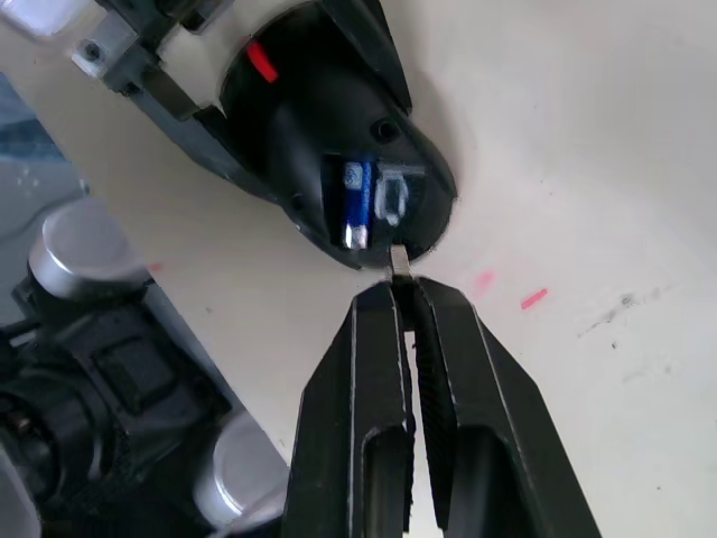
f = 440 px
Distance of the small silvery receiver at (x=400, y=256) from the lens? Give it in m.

0.119m.

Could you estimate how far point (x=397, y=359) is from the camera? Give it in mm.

70mm.

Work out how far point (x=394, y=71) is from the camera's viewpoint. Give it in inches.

6.1in.

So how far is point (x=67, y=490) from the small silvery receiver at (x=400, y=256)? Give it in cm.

35.4cm.

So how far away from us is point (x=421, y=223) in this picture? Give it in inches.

6.5in.

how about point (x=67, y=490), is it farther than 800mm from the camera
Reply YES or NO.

NO.

